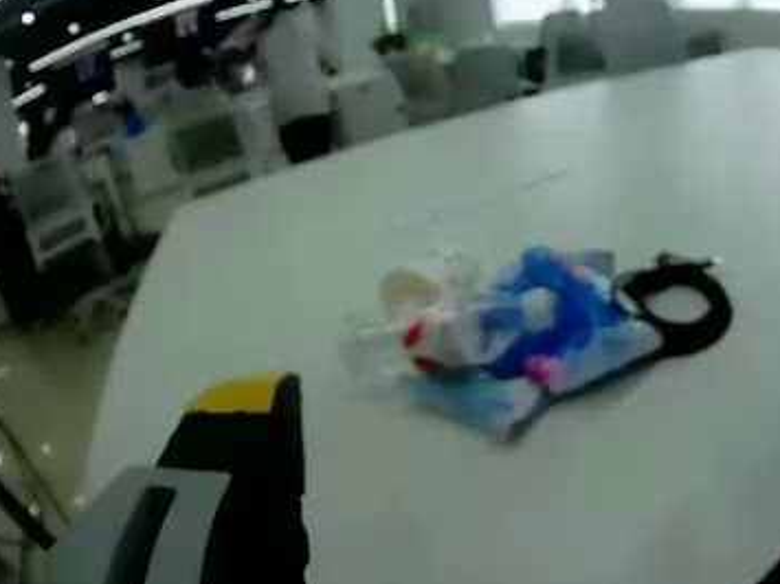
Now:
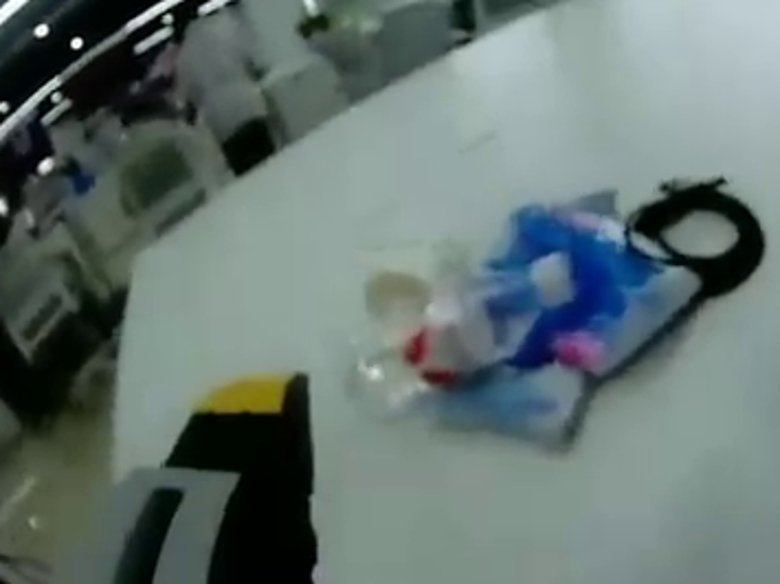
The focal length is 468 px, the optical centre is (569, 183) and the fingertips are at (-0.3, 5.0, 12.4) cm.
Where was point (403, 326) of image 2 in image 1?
[406, 316]
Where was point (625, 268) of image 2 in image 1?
[602, 315]
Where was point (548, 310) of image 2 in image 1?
[530, 332]
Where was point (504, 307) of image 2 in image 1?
[493, 320]
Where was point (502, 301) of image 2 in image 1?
[492, 315]
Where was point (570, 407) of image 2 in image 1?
[524, 411]
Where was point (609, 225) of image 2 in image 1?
[601, 280]
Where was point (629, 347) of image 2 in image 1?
[586, 377]
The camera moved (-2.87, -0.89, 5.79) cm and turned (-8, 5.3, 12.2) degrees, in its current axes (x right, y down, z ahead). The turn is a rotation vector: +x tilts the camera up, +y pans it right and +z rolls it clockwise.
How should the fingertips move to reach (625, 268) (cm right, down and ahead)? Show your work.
In image 1: (602, 315)
Lens distortion: small
Corrected for the turn = (602, 315) rotated by (8, -5.3, -12.2) degrees = (578, 242)
Shift in x = 578 - 625 = -47 px
Pixels from centre = 578 - 569 = 9 px
Depth = (focal length * move right - pixels from centre * move ahead) / shift = (468 * (-2.87) - 9 * 5.79) / (-47) = (-1343.16 - 52.11) / (-47) = -1395.27 / (-47) = 29.7 cm
Right of the camera = (x - centre x) * depth / focal length = (625 - 569) * 29.7 / 468 = 3.6 cm
Down from the camera = (y - centre y) * depth / focal length = (268 - 183) * 29.7 / 468 = 5.4 cm
Offset = (right, down, depth) - fingertips = (3.6, 5.4, 29.7) - (-0.3, 5.0, 12.4) = (3.9, 0.4, 17.3) cm
Between the fingers? no
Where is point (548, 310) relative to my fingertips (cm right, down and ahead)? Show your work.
In image 1: (530, 332)
Lens distortion: too large to triangulate
Estimated depth ~ 28.7 cm
Right of the camera ~ -1.4 cm
Down from the camera ~ 8.0 cm
Offset = (right, down, depth) - fingertips = (-1.4, 8.0, 28.7) - (-0.3, 5.0, 12.4) = (-1.1, 3.0, 16.3) cm
Between the fingers? no
